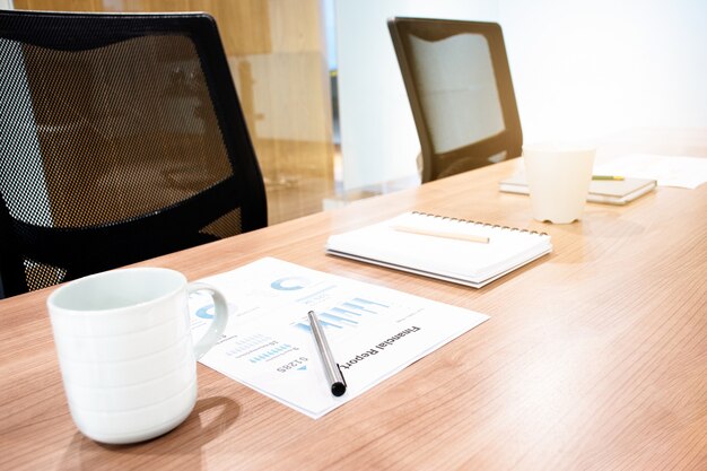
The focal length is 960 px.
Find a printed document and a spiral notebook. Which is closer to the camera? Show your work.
Printed document: at (343, 316), depth ≈ 97.1 cm
Spiral notebook: at (442, 247), depth ≈ 113.5 cm
Compare the depths: 97.1 < 113.5
Answer: printed document
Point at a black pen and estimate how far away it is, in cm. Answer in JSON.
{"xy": [326, 357], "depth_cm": 85.6}
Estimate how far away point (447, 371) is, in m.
0.859
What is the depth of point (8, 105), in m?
1.274
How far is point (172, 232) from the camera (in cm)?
145.7
